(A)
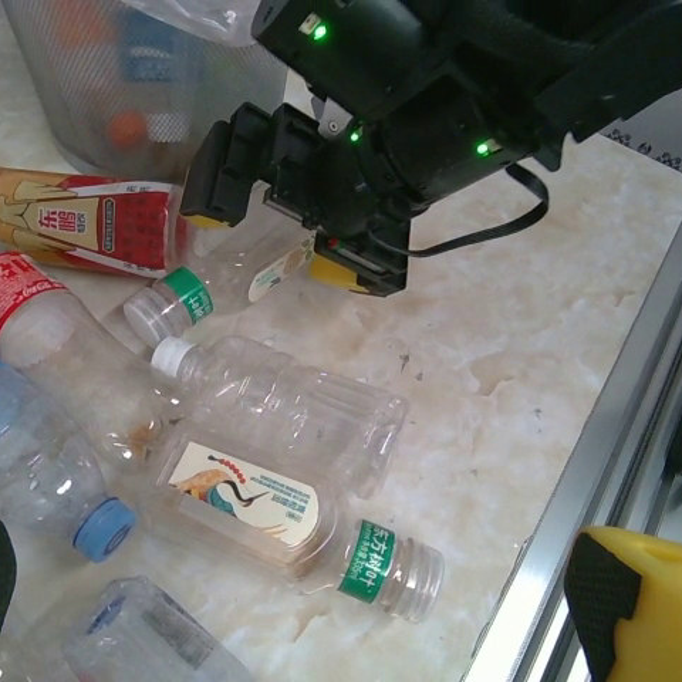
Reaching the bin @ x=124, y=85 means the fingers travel 11.6 centimetres to the left, 6.5 centimetres up and 35.8 centimetres forward.
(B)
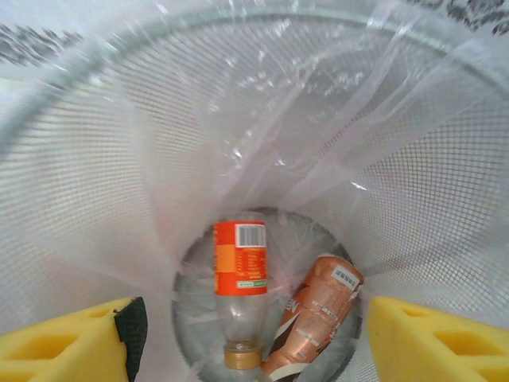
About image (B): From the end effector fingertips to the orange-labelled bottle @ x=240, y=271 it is 22.7 centimetres.
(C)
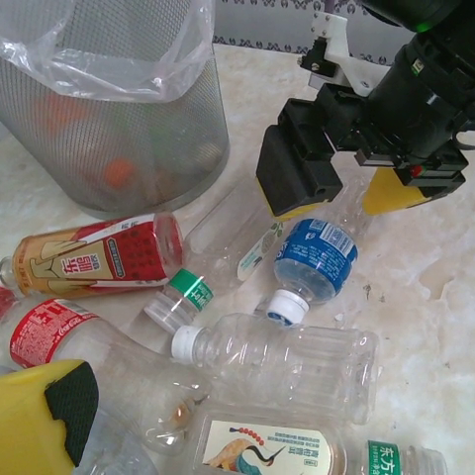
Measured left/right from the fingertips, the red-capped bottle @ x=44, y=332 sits 18.9 centimetres to the left.
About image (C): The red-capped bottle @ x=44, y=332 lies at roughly 30.0 centimetres from the camera.
